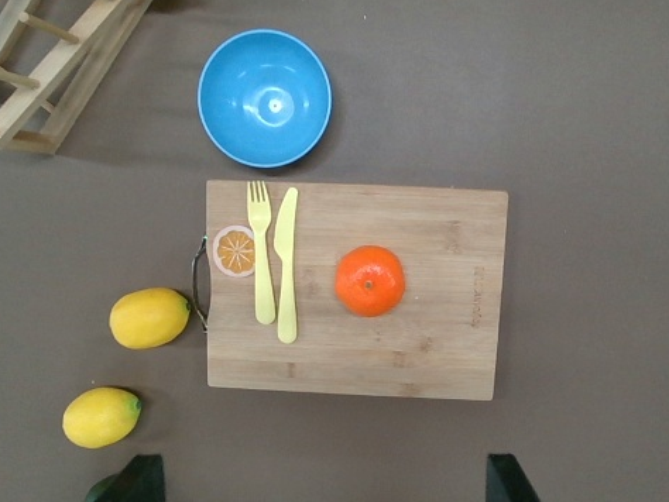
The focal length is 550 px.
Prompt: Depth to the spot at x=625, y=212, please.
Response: Looks like 58.5 cm.

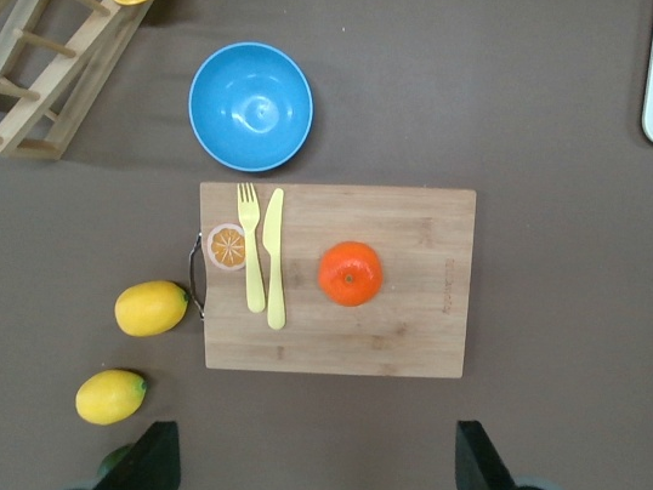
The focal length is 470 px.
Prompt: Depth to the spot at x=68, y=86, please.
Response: Looks like 56.9 cm.

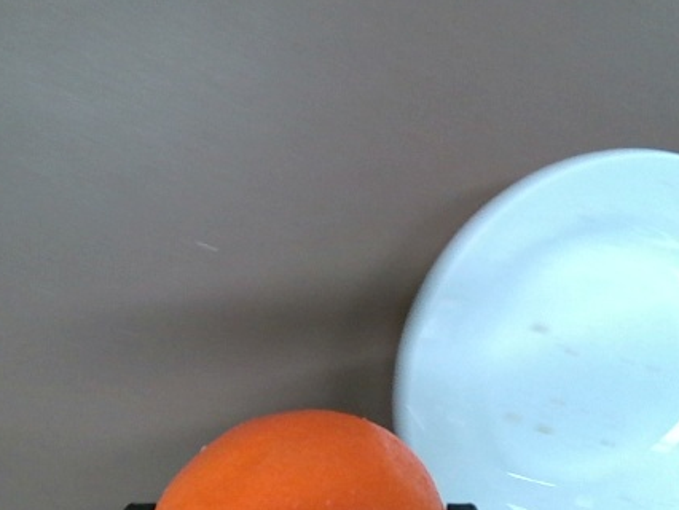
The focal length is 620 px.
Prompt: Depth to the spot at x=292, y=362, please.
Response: Looks like 30.0 cm.

